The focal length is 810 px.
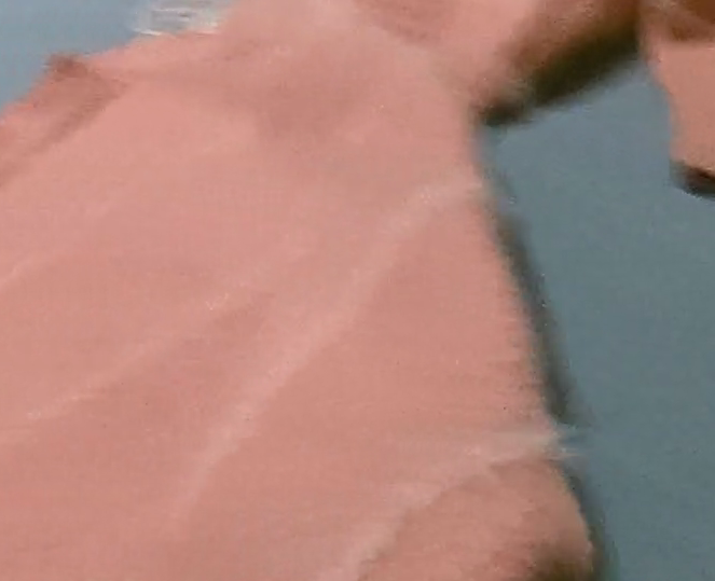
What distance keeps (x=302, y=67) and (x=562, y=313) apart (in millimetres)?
188

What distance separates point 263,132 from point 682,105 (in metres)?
0.18

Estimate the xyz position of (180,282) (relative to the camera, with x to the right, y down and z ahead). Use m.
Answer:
(-0.067, -0.004, 0.305)

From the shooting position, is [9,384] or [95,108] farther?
[95,108]

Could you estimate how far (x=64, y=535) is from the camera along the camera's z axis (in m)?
0.24

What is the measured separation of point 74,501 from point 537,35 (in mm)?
272

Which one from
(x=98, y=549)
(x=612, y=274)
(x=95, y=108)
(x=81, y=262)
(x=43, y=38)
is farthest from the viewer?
(x=43, y=38)

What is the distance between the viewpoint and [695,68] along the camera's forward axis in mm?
341

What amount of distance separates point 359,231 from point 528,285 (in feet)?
0.21

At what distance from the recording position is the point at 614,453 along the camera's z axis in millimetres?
234

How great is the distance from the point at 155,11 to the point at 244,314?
13.01 inches

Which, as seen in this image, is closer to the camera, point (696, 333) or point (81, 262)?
point (696, 333)

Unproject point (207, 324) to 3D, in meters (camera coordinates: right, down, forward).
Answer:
(-0.054, 0.012, 0.287)

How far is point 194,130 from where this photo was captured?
0.37 metres

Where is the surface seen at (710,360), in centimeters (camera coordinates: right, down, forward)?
(11.7, 1.9, 25.0)

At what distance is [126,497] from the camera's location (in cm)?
24.4

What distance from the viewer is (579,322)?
27.0cm

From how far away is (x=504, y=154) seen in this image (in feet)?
1.10

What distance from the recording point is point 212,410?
0.851ft

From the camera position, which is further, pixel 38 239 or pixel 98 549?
pixel 38 239

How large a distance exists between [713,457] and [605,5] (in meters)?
0.23

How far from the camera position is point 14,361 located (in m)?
0.30

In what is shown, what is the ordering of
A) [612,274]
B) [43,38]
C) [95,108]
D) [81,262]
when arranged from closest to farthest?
1. [612,274]
2. [81,262]
3. [95,108]
4. [43,38]
